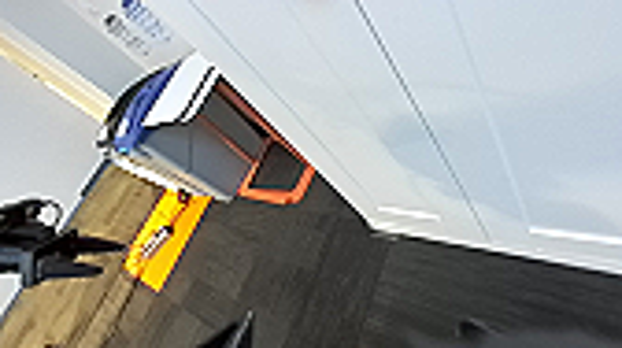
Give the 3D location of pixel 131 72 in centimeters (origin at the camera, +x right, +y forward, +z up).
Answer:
(-90.0, 169.9, 55.3)

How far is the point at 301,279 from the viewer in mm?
1287

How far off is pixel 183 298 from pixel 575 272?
5.239 feet

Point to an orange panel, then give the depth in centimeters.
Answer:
(168, 235), 202.2 centimeters

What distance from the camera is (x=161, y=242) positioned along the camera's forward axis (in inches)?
79.24

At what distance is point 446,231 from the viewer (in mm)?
996

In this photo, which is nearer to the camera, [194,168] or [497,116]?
[497,116]

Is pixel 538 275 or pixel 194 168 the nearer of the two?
pixel 538 275

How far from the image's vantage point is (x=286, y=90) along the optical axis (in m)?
0.69

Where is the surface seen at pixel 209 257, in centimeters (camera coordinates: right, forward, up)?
(-49.2, 171.0, -42.6)

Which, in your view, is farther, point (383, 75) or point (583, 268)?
point (583, 268)

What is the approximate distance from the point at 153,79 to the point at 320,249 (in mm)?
1108

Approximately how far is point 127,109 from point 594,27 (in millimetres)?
1640

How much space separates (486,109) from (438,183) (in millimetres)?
293

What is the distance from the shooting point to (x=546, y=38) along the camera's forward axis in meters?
0.36

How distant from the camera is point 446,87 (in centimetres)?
49.1

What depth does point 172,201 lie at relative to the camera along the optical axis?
7.304 feet

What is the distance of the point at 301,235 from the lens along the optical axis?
1.41 m
